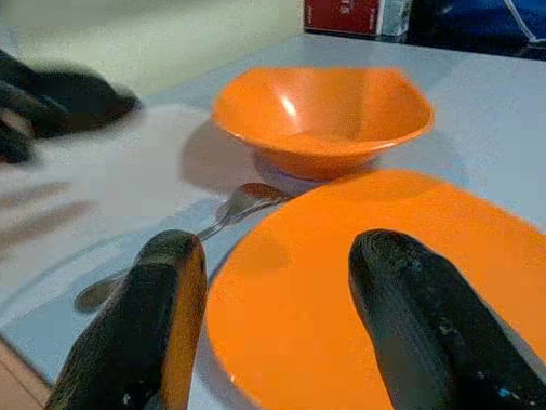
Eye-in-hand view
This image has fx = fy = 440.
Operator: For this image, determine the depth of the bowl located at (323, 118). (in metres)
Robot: 0.427 metres
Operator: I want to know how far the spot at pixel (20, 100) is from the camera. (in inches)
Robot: 7.6 inches
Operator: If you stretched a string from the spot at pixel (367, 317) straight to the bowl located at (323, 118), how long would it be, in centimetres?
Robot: 35.0 centimetres
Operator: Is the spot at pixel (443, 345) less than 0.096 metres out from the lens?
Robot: yes
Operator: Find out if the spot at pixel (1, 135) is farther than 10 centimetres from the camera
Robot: yes
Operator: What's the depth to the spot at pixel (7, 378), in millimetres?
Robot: 215 millimetres
